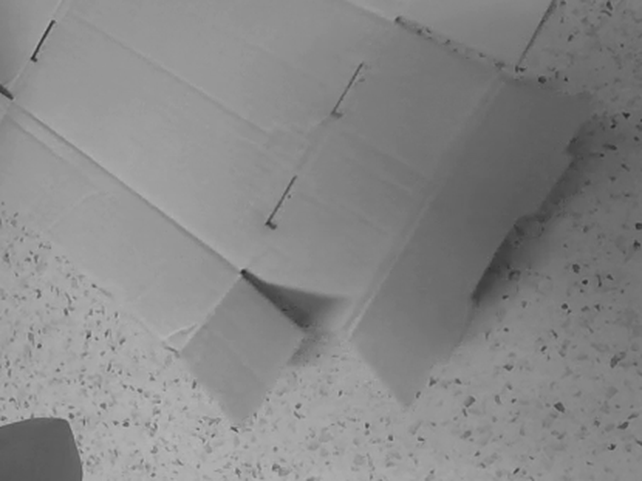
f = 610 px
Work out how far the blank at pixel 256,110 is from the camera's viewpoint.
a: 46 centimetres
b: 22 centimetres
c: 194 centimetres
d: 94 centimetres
b: 22 centimetres
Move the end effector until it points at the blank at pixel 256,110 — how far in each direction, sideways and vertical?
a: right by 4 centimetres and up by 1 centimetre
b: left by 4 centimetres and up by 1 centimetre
b: left by 4 centimetres and up by 1 centimetre
